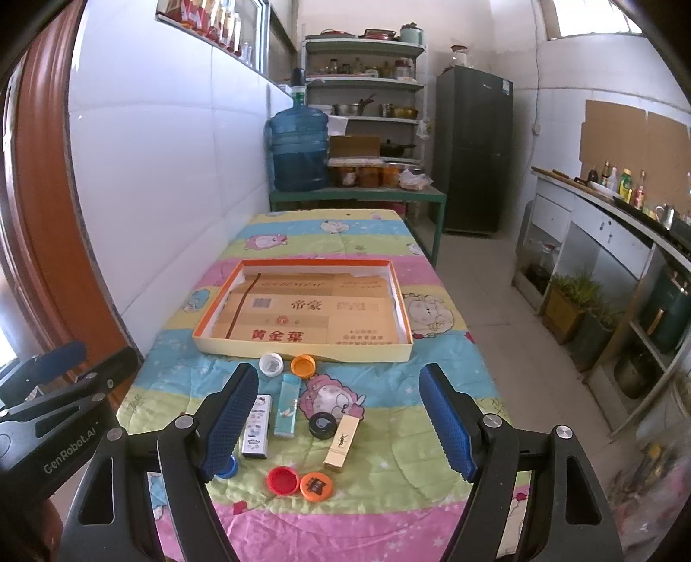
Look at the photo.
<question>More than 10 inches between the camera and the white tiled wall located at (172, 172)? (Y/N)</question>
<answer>Y.</answer>
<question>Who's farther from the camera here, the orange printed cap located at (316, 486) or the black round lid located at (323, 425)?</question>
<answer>The black round lid.</answer>
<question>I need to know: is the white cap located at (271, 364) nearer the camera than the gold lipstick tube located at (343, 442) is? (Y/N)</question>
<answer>N.</answer>
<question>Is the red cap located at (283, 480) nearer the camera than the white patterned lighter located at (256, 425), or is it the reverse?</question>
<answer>the red cap</answer>
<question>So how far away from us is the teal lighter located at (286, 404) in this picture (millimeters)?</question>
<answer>Roughly 277 millimeters.</answer>
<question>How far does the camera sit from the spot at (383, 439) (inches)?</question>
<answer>9.8 inches or so.</answer>
